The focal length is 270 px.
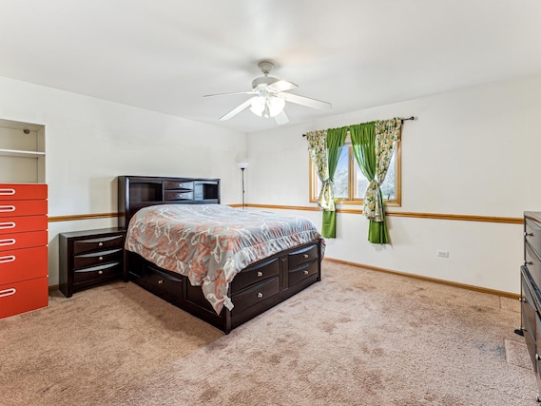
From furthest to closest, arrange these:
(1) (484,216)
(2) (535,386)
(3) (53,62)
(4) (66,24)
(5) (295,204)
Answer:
(5) (295,204), (1) (484,216), (3) (53,62), (4) (66,24), (2) (535,386)

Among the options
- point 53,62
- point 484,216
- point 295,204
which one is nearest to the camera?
point 53,62

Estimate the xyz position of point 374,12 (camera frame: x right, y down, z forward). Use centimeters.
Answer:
(73, -134, 189)

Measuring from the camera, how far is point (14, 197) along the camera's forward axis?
2.68m

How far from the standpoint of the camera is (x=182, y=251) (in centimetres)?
273

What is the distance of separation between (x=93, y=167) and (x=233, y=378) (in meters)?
3.36

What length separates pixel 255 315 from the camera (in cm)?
265

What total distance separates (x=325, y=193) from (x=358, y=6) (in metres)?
2.96

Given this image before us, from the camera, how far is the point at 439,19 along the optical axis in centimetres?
195

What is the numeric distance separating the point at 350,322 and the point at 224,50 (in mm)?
2744

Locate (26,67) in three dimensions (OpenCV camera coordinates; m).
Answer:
(-2.50, -1.38, 2.83)

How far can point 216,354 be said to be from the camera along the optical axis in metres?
2.07

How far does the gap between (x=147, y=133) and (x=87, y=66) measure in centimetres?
156

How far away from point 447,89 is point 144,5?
3414mm

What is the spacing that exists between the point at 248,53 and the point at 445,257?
3.42 meters

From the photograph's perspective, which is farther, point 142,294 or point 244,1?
point 142,294

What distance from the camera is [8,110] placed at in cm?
311

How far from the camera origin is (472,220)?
331 cm

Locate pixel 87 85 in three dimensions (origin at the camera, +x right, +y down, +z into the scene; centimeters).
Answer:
(-217, -141, 327)

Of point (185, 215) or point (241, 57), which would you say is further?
point (185, 215)

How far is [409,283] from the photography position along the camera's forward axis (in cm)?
355

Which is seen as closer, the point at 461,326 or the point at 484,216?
the point at 461,326

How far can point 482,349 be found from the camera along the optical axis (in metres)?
2.08
